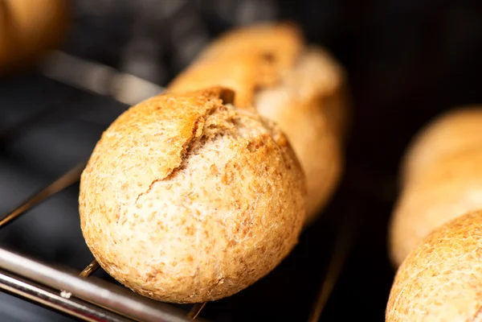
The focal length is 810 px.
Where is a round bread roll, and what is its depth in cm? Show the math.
Pixel: (192, 197)
Edges: (81, 215), (303, 179)
Size in pixels = sqrt((303 - 81)**2 + (215 - 179)**2) = 225 px
Actual size ~ 8.5 cm
Depth = focal length * actual size / size in pixels = 810 * 8.5 / 225 = 30.6 cm
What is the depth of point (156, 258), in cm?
29.5
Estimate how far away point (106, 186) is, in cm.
30.5
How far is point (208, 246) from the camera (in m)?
0.297
